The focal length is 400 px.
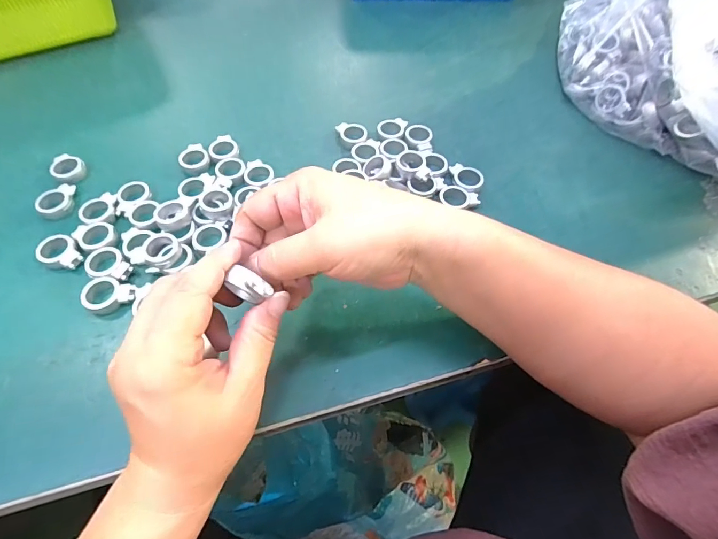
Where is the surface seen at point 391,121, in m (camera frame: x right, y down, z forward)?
(0.031, -0.141, 0.376)

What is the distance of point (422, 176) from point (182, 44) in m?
0.349

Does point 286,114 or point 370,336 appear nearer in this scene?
point 370,336

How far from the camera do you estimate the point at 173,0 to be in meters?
0.516

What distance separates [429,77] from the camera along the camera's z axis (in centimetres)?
43.4

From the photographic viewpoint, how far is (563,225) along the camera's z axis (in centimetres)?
32.9

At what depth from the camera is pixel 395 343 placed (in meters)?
0.270

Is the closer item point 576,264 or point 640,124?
point 576,264

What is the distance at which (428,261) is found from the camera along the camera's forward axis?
21.1cm

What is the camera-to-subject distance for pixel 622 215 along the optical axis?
336mm

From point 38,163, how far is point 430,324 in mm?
373

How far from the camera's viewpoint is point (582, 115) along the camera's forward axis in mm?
399

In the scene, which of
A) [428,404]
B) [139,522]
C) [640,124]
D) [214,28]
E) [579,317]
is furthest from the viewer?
[428,404]

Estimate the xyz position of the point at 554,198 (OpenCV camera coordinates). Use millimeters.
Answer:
(170, -62, 345)

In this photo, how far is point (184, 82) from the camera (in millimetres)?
431

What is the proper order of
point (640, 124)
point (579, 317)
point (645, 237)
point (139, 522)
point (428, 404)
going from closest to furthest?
point (139, 522) → point (579, 317) → point (645, 237) → point (640, 124) → point (428, 404)

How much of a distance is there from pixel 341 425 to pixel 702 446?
0.355 metres

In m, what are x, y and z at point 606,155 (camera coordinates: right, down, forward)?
(0.234, -0.108, 0.375)

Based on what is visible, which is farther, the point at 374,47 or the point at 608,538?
the point at 374,47

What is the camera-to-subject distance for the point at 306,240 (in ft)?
0.640

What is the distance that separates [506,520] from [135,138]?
492mm

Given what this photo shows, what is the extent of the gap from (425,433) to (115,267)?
1.625 feet

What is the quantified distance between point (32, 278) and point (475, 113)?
410 mm
